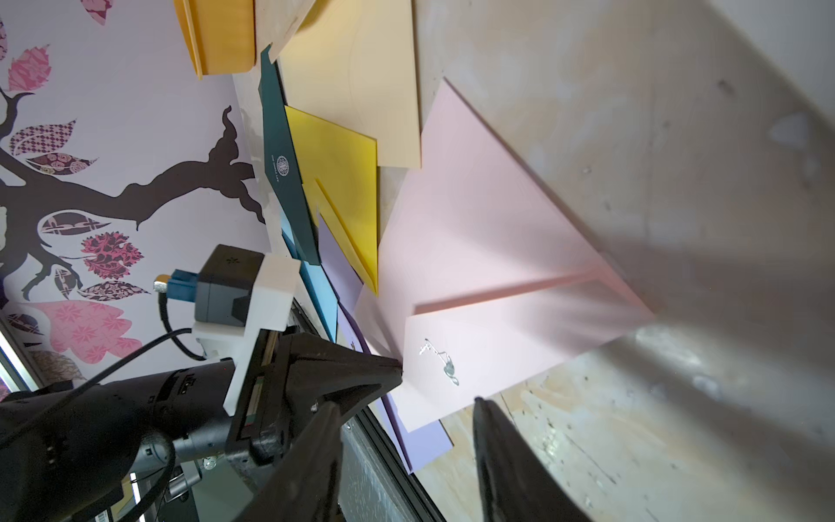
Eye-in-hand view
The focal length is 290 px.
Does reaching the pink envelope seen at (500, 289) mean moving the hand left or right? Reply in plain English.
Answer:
To bring the tool in line with the pink envelope seen at (500, 289), nudge it right.
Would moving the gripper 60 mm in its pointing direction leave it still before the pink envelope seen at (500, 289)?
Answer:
Nope
